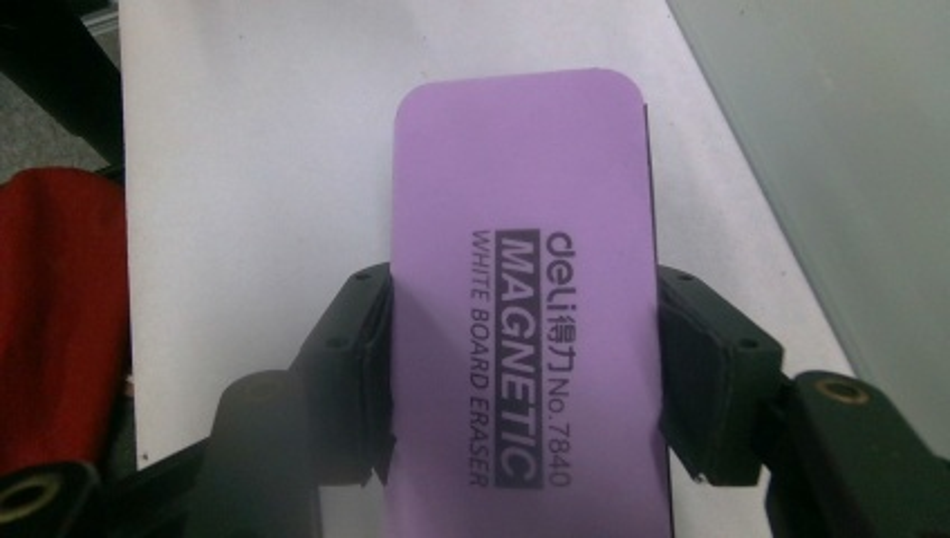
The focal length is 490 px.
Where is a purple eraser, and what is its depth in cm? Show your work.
Location: (529, 458)
Endpoints: (395, 303), (655, 303)
Size in pixels = 655 - 395 = 260 px
Actual size: about 4.3 cm
Depth = focal length * actual size / size in pixels = 490 * 4.3 / 260 = 8.1 cm
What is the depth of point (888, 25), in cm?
10.4
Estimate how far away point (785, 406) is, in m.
0.06
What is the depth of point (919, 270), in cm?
10.5
